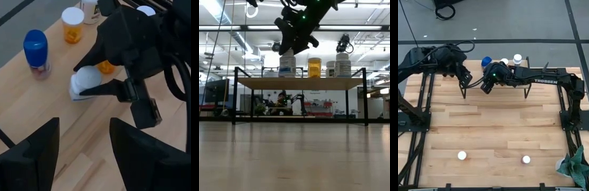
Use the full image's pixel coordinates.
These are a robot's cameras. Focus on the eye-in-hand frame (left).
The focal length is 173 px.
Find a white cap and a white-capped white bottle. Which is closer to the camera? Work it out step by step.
White cap: at (72, 24), depth ~ 33.1 cm
White-capped white bottle: at (85, 82), depth ~ 26.3 cm
Compare the depths: 26.3 < 33.1
Closer to the camera: white-capped white bottle
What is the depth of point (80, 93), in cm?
27.5
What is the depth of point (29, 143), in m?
0.070
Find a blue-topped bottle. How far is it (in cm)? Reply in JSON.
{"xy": [35, 49], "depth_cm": 28.1}
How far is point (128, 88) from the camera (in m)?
0.213
